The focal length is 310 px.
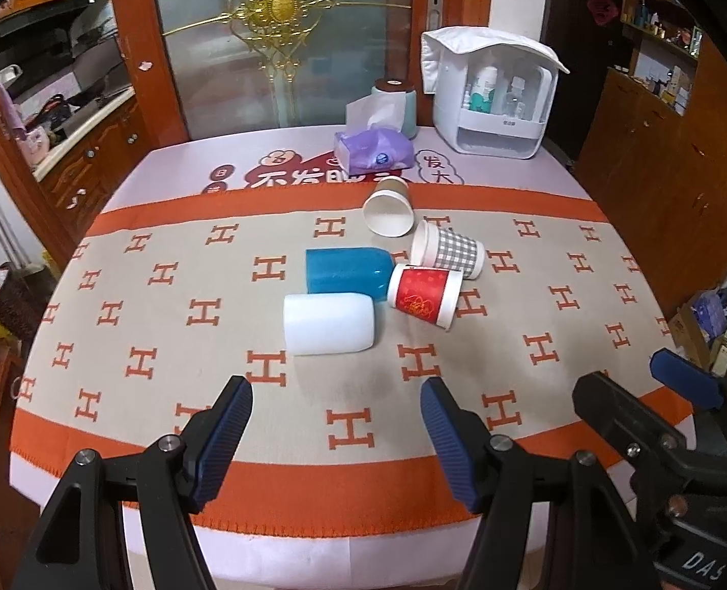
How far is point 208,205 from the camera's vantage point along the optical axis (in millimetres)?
508

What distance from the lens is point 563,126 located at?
2205 mm

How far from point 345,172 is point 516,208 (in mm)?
340

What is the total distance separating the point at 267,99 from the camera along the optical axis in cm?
68.0

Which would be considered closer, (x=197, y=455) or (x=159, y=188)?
(x=197, y=455)

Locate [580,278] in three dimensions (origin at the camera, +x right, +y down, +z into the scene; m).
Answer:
(0.374, -0.028, 0.444)

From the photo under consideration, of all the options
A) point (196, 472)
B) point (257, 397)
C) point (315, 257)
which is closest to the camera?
point (196, 472)

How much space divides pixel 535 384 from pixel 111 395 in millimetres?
538

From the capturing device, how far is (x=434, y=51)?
22.49 inches

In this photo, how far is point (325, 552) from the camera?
22.2 cm

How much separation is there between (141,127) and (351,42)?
1.786 m

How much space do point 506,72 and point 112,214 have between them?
92.0 cm

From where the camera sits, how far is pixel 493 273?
43.6 centimetres

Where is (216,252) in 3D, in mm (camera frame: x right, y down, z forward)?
(-222, -65, 436)

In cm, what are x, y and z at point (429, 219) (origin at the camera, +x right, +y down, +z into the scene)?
(11.0, -12.3, 49.8)

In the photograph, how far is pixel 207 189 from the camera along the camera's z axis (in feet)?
1.769

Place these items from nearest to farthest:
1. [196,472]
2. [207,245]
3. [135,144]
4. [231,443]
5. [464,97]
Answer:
[196,472]
[231,443]
[207,245]
[464,97]
[135,144]

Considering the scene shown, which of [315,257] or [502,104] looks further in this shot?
[502,104]

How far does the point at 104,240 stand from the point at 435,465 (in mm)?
671

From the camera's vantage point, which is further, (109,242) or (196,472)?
(109,242)

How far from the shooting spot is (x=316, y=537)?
0.756 feet

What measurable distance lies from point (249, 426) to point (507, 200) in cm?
58.0

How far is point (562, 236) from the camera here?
0.504 m
